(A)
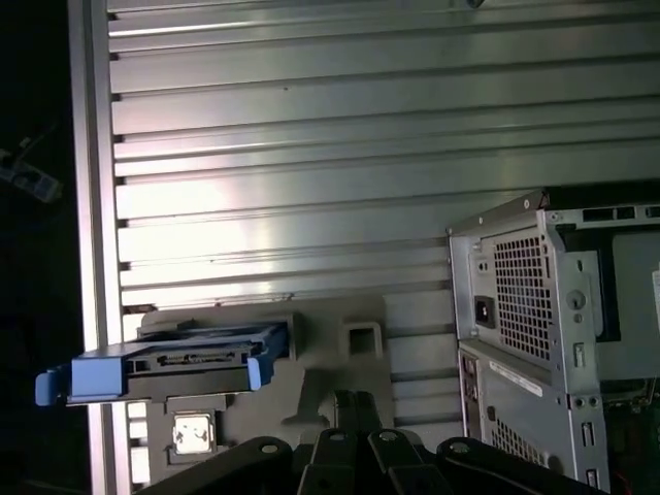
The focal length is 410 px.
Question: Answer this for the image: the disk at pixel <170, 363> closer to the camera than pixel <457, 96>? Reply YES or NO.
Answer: YES

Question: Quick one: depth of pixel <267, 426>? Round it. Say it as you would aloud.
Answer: thirty-six centimetres

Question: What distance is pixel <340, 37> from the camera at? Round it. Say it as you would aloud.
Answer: thirty-eight centimetres

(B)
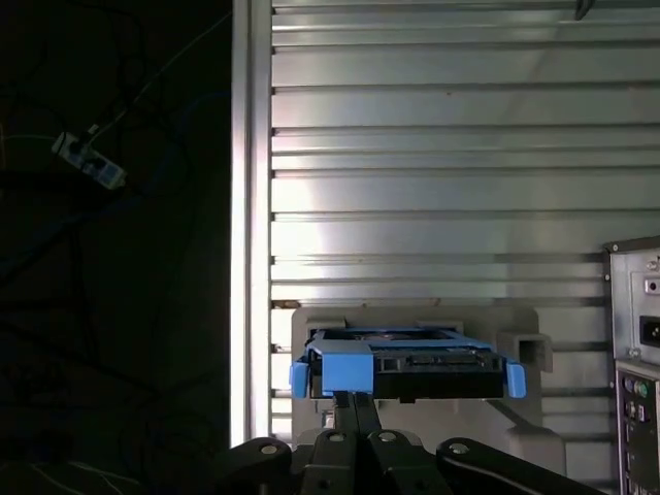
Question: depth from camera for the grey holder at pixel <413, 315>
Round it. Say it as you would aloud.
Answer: thirty-seven centimetres

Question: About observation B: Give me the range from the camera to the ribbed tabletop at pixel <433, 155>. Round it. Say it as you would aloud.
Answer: thirty-eight centimetres

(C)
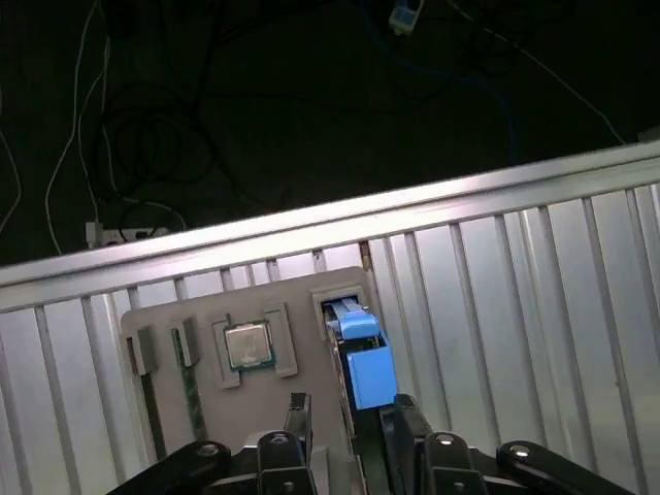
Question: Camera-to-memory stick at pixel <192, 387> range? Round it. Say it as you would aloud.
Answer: thirty-three centimetres

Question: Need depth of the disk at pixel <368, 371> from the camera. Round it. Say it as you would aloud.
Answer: nineteen centimetres

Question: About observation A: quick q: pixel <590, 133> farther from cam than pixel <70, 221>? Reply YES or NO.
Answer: NO

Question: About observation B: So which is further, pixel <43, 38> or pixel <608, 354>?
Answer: pixel <43, 38>

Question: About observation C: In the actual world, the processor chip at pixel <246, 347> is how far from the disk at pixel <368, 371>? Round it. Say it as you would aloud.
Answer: sixteen centimetres

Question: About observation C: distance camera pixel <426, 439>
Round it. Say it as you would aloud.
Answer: eleven centimetres

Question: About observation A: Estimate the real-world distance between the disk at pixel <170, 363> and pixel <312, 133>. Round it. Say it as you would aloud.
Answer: twenty-five centimetres

